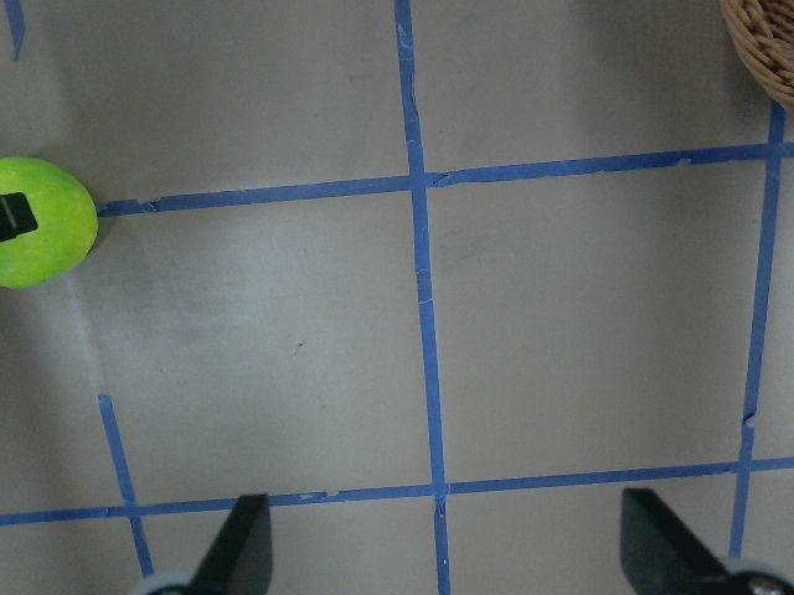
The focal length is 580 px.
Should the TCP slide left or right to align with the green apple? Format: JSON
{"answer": "left"}
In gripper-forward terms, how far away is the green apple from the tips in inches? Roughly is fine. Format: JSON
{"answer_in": 7}
